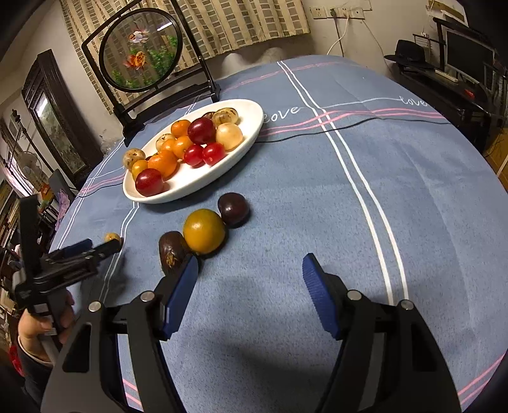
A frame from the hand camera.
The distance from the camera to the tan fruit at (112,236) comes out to 219 mm.
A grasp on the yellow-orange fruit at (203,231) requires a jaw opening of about 36 mm.
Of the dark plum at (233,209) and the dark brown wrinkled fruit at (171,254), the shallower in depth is the dark brown wrinkled fruit.
